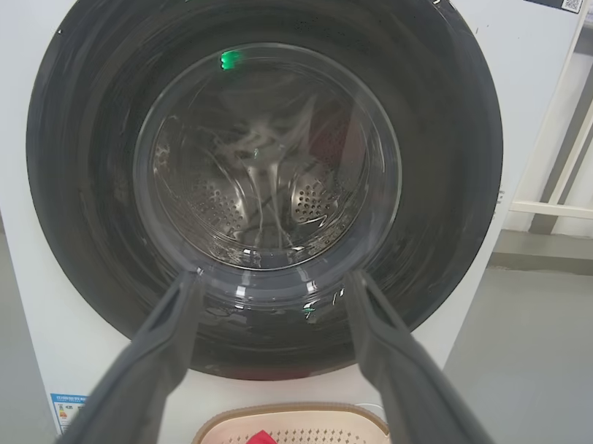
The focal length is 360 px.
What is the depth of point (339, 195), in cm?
45.1
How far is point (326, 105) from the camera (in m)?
0.387
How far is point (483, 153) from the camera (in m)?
0.357
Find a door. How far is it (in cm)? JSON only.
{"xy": [82, 186], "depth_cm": 36.8}
